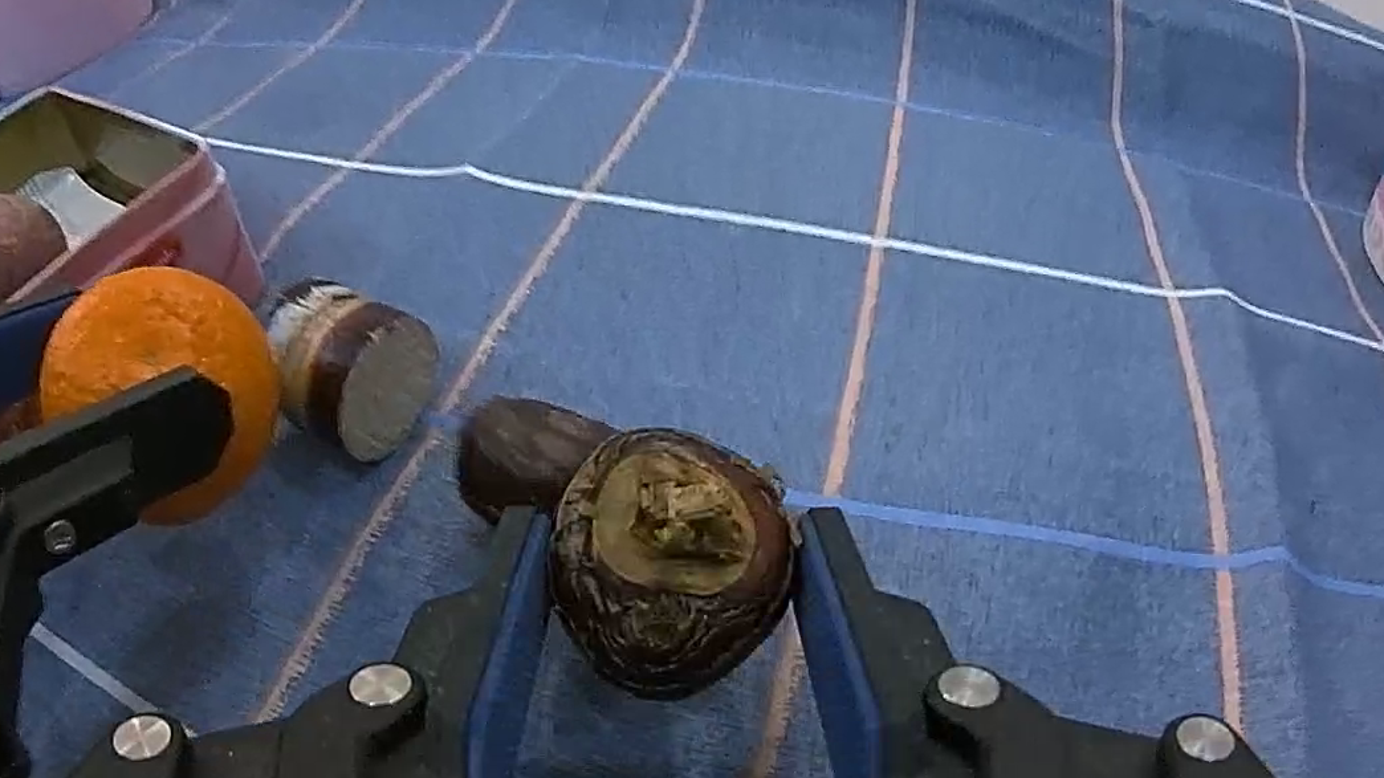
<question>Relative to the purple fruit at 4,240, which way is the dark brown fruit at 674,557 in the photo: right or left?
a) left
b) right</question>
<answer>b</answer>
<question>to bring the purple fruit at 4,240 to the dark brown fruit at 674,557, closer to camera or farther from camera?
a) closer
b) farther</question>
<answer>a</answer>
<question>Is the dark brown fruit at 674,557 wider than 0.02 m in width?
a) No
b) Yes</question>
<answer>b</answer>
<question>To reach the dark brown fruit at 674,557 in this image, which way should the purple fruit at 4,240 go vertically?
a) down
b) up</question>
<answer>a</answer>
